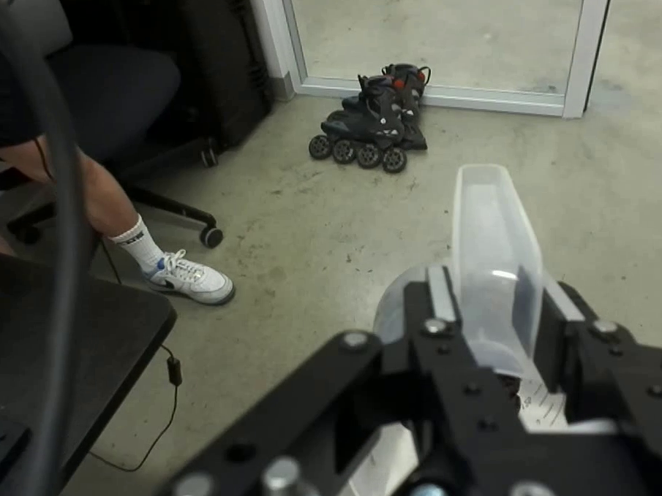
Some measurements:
Tell me how far into the scene the translucent handle seen at (490, 237) sits, measured from the camera.
Answer:
About 17.0 cm.
What's the distance to the spot at pixel (170, 349) from the camera position?
Answer:
About 151.6 cm.
Tell me whether the spot at pixel (482, 287) is closer to the camera than the spot at pixel (644, 61). (yes/no)
Answer:
Yes.
